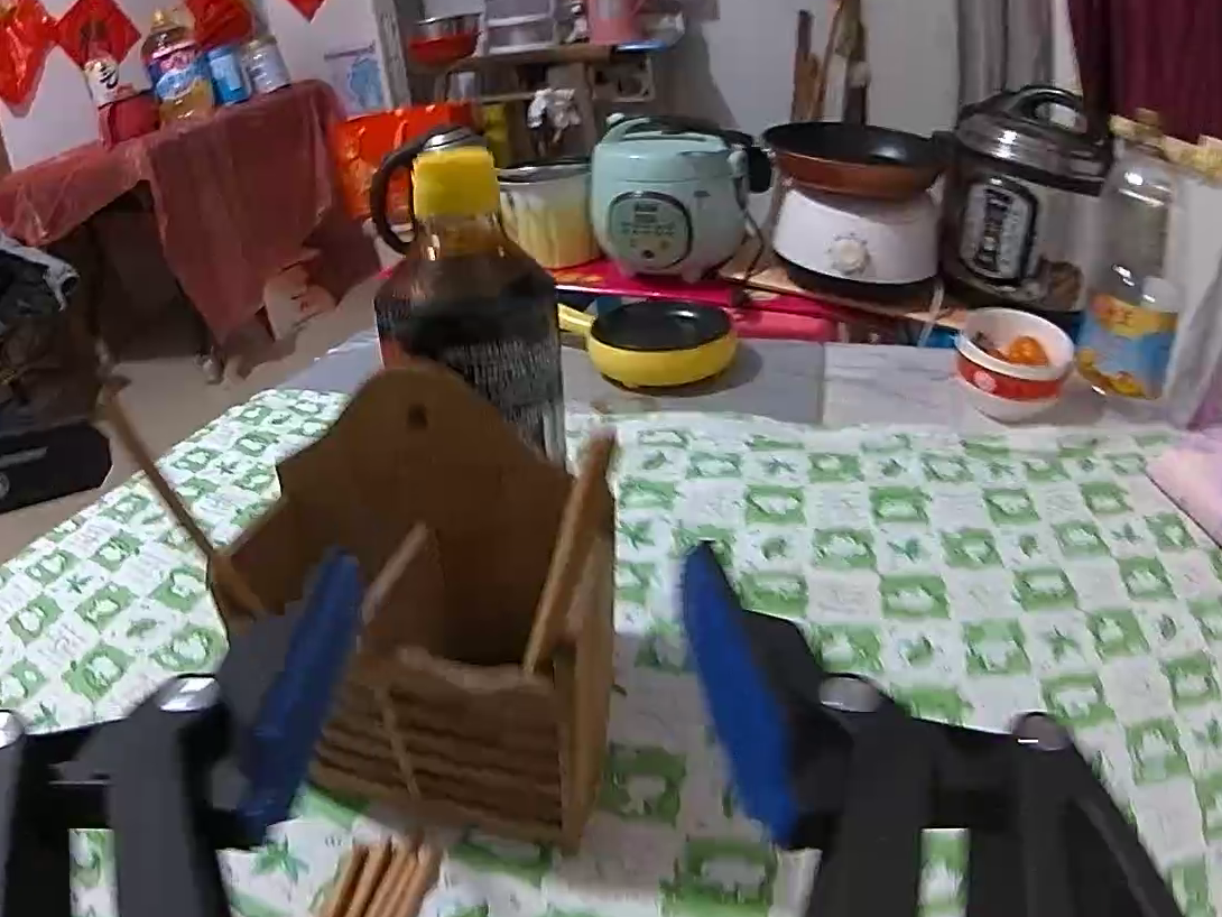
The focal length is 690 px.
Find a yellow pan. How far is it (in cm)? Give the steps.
Location: (657, 339)
Endpoints: (585, 343), (737, 343)
Size in pixels = 737 - 585 = 152 px
Actual size ≈ 15.0 cm
Distance from the camera = focal length · actual size / size in pixels = 690 · 15.0 / 152 = 68.1 cm
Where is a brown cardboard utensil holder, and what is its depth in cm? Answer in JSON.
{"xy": [451, 630], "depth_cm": 27.5}
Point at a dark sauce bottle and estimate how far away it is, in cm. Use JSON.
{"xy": [469, 306], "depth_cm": 25.0}
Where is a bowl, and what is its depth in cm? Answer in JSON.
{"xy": [1012, 363], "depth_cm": 51.8}
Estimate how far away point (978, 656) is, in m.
0.30
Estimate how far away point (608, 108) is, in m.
2.01
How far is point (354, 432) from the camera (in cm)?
25.9
